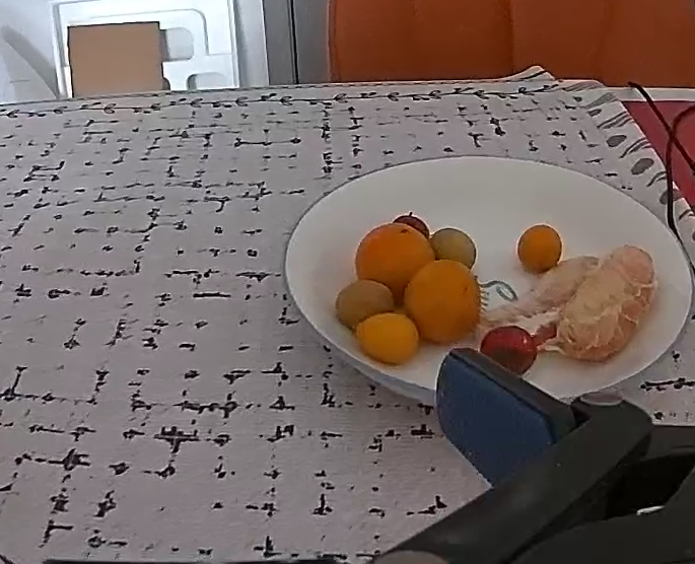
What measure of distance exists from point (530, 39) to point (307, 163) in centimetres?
49.1

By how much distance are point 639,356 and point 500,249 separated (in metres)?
0.123

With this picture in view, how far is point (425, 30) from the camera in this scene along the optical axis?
2.712 ft

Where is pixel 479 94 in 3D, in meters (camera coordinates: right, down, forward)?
(0.114, -0.153, 0.618)

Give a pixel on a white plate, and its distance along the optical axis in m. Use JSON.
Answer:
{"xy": [604, 197], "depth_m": 0.415}

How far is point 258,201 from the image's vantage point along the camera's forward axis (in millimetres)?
478

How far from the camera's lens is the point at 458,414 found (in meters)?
0.128

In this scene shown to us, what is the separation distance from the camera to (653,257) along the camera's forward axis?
0.374 m

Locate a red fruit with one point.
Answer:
(508,343)

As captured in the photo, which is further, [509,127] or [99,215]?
[509,127]

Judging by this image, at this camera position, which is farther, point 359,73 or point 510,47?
point 510,47

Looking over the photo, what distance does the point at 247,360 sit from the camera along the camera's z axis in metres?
0.364

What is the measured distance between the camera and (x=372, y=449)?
12.52 inches

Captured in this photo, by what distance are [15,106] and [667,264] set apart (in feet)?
1.834

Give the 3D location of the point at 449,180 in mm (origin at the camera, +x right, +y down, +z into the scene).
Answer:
(61, -59, 443)

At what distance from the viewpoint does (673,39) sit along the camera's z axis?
82.4 cm

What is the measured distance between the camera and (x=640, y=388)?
0.343 metres

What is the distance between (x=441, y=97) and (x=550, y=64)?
13.40 inches

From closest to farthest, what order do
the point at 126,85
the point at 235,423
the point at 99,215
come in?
1. the point at 235,423
2. the point at 99,215
3. the point at 126,85
